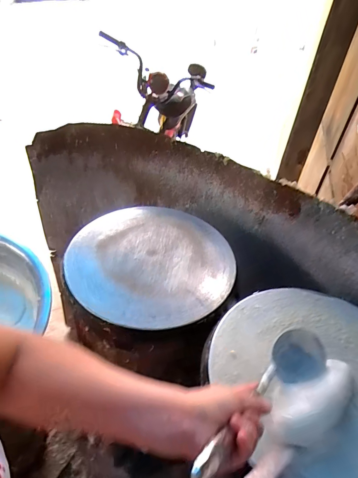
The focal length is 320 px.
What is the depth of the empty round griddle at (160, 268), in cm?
72.6
